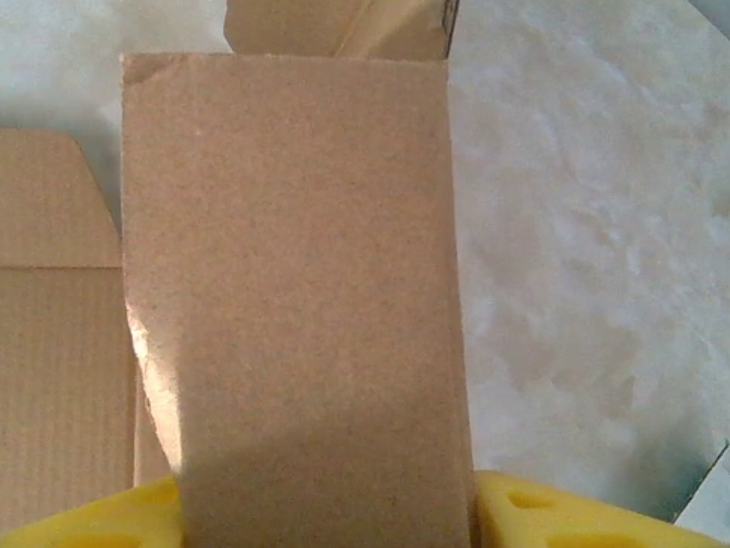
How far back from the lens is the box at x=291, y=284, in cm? Its depth is about 7.2cm.
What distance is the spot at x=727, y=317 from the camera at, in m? It's 0.288m away.
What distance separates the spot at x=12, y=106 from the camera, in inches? 8.4in or so.
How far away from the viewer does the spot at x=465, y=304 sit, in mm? The spot at x=465, y=304 sits about 251mm away.
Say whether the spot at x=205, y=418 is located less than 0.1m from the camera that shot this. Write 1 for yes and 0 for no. 1
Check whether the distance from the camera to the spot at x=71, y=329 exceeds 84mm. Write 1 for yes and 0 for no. 1
